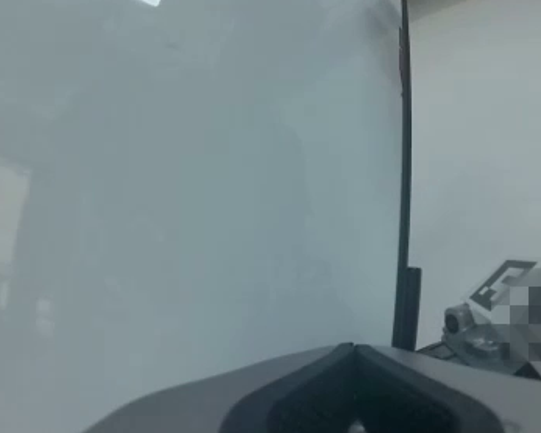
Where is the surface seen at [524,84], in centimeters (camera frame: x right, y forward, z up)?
(90.8, 48.8, 55.3)

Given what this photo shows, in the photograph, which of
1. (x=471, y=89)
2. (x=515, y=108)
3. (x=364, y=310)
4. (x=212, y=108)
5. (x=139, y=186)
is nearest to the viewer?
(x=139, y=186)

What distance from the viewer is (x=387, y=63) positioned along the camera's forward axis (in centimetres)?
27.7

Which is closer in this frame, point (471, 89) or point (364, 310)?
point (364, 310)

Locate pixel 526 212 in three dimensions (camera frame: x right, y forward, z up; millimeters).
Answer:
(767, 442, 25)

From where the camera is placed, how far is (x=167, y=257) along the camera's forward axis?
13.0 cm

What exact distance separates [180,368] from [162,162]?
0.11 meters

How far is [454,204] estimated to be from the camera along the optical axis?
0.65 metres

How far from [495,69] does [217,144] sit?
1.18 metres

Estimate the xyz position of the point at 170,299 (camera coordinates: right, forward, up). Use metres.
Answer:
(-0.056, 0.127, -0.043)

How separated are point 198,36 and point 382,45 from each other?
0.27 m

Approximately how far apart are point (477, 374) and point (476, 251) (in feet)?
2.52

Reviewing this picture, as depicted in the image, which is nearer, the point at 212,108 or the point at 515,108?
the point at 212,108

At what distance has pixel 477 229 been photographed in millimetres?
564

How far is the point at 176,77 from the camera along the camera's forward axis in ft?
0.46

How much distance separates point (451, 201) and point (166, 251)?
86.9cm

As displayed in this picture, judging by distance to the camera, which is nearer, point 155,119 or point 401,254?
point 155,119

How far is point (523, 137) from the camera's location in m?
0.48

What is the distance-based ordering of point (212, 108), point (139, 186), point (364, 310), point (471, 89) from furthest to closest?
point (471, 89) > point (364, 310) > point (212, 108) > point (139, 186)

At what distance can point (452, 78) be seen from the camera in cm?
75.1

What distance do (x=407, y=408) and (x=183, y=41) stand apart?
0.22 m

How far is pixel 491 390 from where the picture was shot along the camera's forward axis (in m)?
0.04

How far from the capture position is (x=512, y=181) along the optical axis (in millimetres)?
495
